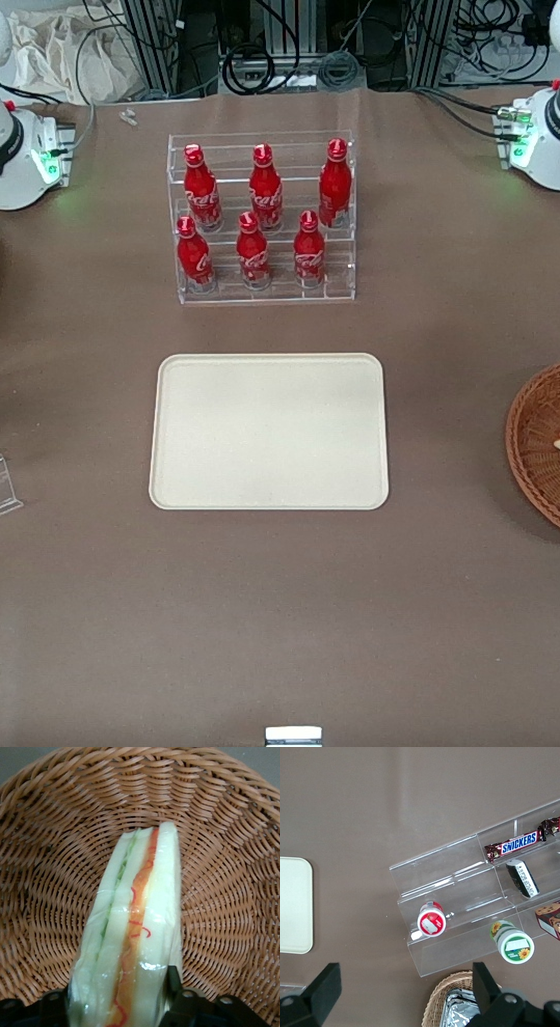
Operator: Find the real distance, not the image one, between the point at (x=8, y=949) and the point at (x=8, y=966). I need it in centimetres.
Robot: around 1.4 cm
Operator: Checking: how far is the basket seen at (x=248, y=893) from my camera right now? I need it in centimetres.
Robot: around 20.2 cm
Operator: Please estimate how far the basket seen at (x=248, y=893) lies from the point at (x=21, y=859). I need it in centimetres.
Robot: around 20.0 cm
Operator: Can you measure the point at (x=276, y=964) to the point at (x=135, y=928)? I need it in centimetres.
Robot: around 14.3 cm
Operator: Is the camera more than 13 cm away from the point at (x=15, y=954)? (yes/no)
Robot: yes
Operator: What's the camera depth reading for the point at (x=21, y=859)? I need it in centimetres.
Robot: around 19.3 cm
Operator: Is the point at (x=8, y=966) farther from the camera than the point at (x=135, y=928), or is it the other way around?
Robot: the point at (x=8, y=966)
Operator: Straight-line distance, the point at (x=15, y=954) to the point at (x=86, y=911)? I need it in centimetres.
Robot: around 7.4 cm
